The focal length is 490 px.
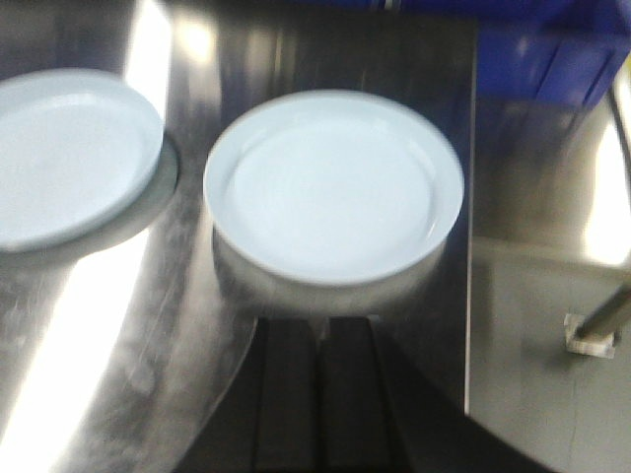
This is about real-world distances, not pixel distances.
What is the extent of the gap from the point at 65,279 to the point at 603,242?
0.814 metres

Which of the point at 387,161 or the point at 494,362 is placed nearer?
the point at 387,161

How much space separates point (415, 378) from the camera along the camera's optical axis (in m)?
0.089

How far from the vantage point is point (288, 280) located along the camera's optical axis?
31.8cm

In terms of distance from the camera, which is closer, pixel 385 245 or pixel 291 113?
pixel 385 245

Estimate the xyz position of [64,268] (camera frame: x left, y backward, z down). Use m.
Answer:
(0.168, -0.325, 0.032)

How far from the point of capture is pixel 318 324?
30.8 cm

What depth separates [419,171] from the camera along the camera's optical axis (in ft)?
1.217

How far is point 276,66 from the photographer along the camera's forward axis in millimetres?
457

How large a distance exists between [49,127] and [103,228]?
4.94 inches

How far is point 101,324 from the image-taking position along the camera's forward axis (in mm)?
301

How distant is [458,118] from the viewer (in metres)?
0.409

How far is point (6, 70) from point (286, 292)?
0.363 metres

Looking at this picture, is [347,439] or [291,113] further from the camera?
[291,113]

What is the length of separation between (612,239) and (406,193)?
2.087ft

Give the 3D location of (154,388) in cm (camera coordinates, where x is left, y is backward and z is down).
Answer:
(9.2, -27.5, 9.5)

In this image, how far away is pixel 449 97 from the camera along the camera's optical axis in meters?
0.426

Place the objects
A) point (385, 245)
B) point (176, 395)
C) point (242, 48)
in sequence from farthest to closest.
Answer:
point (242, 48), point (385, 245), point (176, 395)

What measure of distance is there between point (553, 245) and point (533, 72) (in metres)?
0.378

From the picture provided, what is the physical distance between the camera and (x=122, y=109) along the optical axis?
41.8 centimetres

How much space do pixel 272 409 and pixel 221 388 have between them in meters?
0.210

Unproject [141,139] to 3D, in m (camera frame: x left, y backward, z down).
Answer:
(0.144, -0.399, -0.066)

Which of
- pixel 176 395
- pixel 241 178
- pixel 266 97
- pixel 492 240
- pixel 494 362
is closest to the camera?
pixel 176 395
